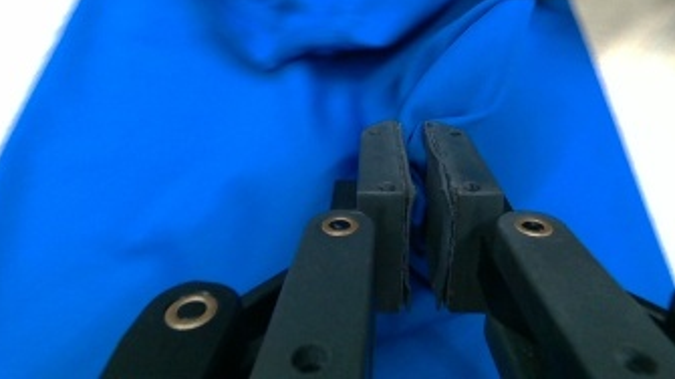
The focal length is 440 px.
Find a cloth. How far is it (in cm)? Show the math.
Pixel: (289, 21)
Edge pixels: (2, 151), (595, 73)
Span in pixels = sqrt((595 - 2)**2 + (151 - 73)**2) = 598 px
Actual span ~ 19.6 cm
Distance = focal length * actual span / span in pixels = 440 * 19.6 / 598 = 14.4 cm
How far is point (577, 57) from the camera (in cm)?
17.2
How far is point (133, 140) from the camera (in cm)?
12.4
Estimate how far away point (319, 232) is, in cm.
7.0
